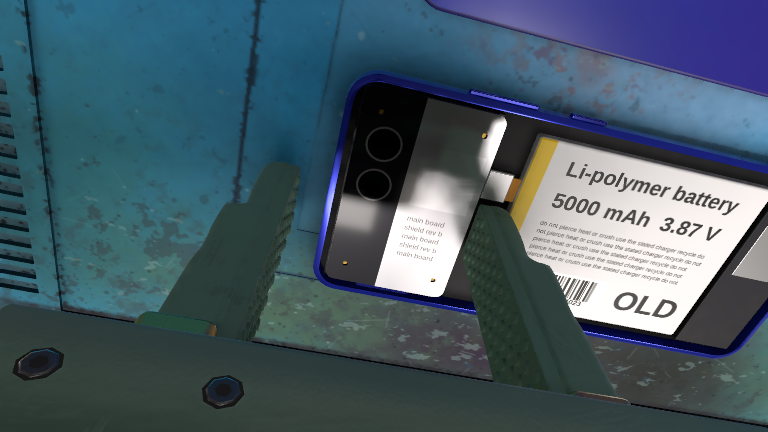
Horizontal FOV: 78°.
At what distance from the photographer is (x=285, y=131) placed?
0.477 ft

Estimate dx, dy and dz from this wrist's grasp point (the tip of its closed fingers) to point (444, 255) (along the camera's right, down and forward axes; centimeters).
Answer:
(2.0, 1.5, 0.8)

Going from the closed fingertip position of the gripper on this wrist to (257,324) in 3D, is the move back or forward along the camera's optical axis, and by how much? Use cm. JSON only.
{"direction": "back", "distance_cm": 4.5}

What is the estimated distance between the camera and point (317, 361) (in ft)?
0.209

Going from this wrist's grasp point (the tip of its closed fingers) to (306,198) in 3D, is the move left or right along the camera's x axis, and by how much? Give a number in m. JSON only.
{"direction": "left", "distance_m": 0.026}

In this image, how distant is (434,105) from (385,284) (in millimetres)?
65

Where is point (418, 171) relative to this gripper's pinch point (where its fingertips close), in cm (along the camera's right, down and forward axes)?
(1.0, -1.2, -0.7)

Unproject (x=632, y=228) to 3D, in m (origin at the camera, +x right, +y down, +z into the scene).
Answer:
(0.080, 0.004, 0.154)

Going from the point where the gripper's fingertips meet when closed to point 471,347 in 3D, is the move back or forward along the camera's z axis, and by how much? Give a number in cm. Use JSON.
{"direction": "forward", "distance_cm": 3.7}

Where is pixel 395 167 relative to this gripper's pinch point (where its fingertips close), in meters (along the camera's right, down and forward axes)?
(0.003, -0.013, -0.008)

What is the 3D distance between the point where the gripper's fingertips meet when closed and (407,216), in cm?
0.7

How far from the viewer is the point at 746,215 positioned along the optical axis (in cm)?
15.2

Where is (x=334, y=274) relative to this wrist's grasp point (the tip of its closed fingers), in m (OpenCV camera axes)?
(-0.017, 0.021, 0.012)

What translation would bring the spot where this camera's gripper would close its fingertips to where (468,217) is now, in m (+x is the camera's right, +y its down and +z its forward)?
(0.027, 0.002, 0.000)

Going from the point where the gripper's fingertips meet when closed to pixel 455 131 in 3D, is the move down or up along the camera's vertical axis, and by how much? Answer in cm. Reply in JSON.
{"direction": "up", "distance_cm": 2.3}

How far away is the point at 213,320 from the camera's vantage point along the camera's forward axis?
3.24 inches

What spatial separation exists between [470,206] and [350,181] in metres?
0.039

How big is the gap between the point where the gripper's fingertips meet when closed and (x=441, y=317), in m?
0.054

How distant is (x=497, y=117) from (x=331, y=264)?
72mm

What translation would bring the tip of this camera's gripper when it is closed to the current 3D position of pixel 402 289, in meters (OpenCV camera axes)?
(0.006, 0.027, 0.015)
